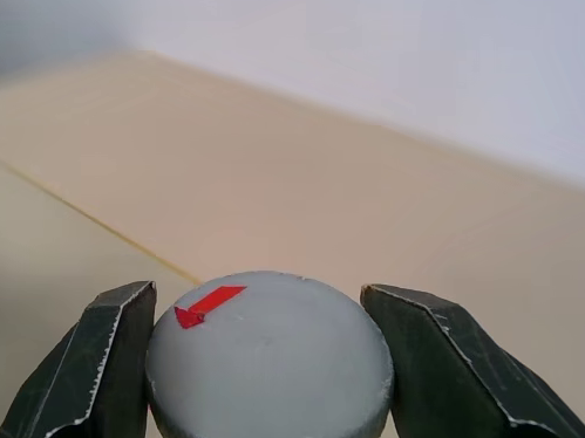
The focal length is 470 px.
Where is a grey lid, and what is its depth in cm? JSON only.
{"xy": [271, 391], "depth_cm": 7.7}
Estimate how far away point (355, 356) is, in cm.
8.4
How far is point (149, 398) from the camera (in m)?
0.083
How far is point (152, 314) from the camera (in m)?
0.094
